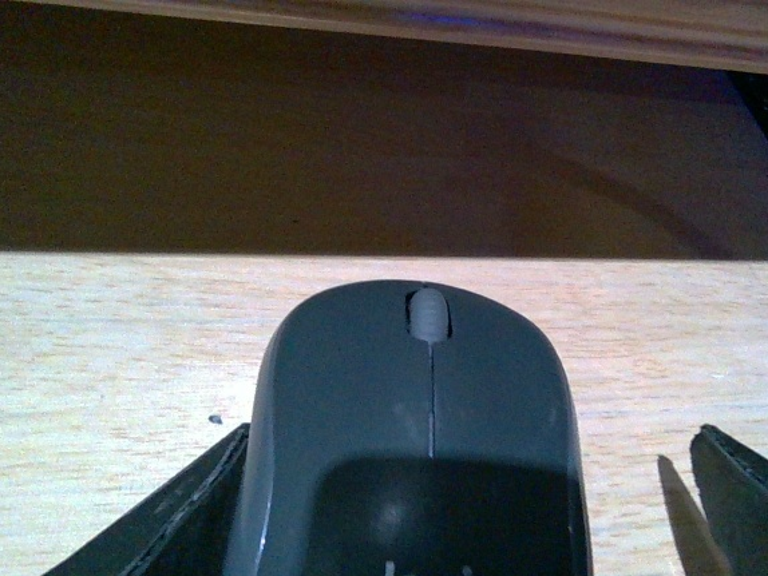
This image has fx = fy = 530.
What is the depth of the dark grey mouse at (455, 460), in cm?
8.3
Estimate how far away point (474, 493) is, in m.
0.078
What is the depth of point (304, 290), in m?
0.126
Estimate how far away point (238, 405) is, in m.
0.109
